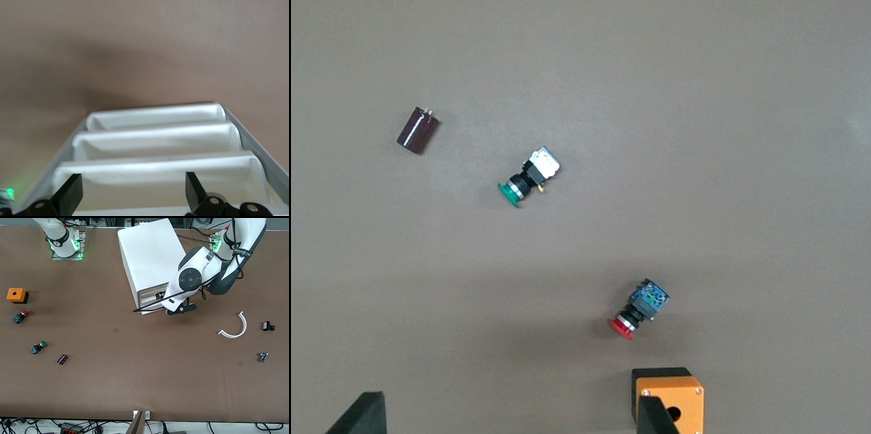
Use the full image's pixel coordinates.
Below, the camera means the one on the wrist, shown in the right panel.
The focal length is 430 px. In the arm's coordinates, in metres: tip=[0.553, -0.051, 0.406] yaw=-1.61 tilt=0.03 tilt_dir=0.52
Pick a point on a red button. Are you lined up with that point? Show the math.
Red button: at (639, 309)
Spot straight below the gripper: (537, 265)
Gap right in the image ≈ 0.131 m
Gap up in the image ≈ -0.056 m
Image right, in the arm's axes = (cos(yaw), sin(yaw)) = (cos(-1.61), sin(-1.61)) = (-0.039, -0.999)
Image up, in the arm's axes = (-sin(yaw), cos(yaw)) = (0.999, -0.039)
Move = gap right × image right + gap up × image up = 0.131 × (-0.039, -0.999) + (-0.056) × (0.999, -0.039) = (-0.061, -0.129) m
Goal = tip + move = (0.553, -0.051) + (-0.061, -0.129) = (0.492, -0.180) m
Distance to move = √((-0.061)² + (-0.129)²) = 0.143 m
Lined up (within 0.02 m)? 0.143 ≥ 0.02, so no
